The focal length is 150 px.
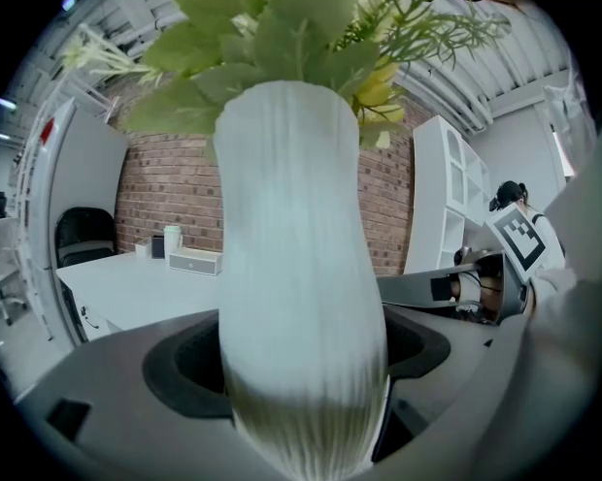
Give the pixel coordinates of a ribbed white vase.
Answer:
(297, 284)

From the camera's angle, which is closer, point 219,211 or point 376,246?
point 219,211

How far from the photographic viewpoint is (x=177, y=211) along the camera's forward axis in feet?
2.45

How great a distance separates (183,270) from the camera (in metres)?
0.59

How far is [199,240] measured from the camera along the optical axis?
0.79 m

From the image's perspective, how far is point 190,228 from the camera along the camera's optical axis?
0.77 meters

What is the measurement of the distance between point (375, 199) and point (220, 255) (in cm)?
100.8

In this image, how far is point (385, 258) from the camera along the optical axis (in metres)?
0.98

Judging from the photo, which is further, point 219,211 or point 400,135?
point 400,135

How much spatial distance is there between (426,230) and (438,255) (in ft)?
0.61

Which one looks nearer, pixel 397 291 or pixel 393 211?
pixel 397 291

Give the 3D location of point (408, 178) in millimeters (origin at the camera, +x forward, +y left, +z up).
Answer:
(946, -839, 486)

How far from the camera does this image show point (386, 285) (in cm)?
13.5

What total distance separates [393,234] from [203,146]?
142.0 centimetres

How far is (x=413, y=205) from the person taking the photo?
3.190ft

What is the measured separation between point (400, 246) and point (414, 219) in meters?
0.23

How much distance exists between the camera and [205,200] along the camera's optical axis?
2.526ft

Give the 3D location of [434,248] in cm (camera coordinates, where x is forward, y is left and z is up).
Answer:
(71.4, -82.0, -5.1)
